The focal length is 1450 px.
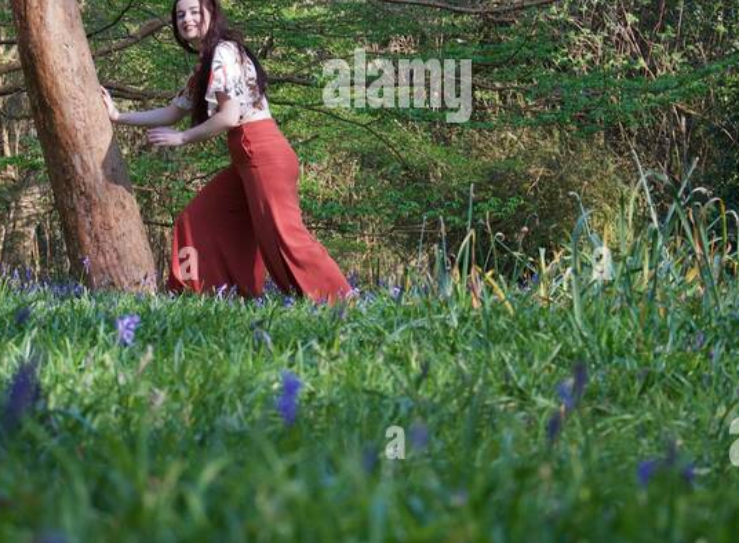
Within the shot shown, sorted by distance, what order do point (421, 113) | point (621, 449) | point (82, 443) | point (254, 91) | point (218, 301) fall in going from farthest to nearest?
1. point (421, 113)
2. point (254, 91)
3. point (218, 301)
4. point (621, 449)
5. point (82, 443)

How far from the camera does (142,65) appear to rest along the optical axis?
17.5 meters

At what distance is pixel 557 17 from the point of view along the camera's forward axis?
61.9 feet

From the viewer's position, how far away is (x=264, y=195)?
8.14 m

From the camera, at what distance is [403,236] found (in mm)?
18632

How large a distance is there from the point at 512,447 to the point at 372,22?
14437 millimetres

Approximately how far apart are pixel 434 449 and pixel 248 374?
2.90ft

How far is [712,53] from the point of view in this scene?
18.9 metres

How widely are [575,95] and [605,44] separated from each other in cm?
205

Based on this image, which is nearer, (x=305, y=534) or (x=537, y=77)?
(x=305, y=534)

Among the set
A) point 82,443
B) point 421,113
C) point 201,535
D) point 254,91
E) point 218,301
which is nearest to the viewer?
point 201,535

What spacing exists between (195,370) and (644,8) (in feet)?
56.4

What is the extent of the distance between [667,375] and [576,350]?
1.04ft

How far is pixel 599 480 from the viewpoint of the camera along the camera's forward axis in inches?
93.2

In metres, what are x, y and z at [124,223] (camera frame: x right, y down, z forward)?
(-1.49, -0.30, 8.92)

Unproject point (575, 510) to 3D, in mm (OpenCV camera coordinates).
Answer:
(290, 334, 2069)

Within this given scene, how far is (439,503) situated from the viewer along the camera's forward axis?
2092mm

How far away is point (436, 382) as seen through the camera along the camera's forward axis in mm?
3471

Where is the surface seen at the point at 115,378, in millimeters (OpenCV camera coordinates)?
(-552, 229, 3200)

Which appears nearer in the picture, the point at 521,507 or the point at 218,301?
the point at 521,507

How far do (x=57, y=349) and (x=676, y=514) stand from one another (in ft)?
6.75

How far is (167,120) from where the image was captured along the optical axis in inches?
357

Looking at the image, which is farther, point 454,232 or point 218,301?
point 454,232
